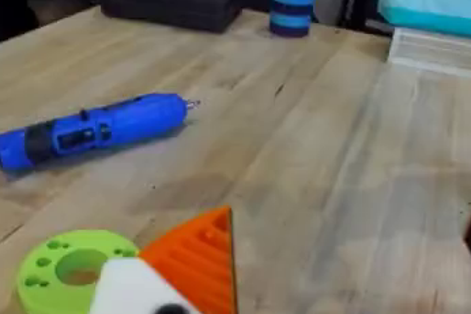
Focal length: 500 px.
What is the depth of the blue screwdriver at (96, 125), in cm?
50.0
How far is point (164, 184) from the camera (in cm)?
49.1
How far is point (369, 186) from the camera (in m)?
0.517
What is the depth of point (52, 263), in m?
0.364
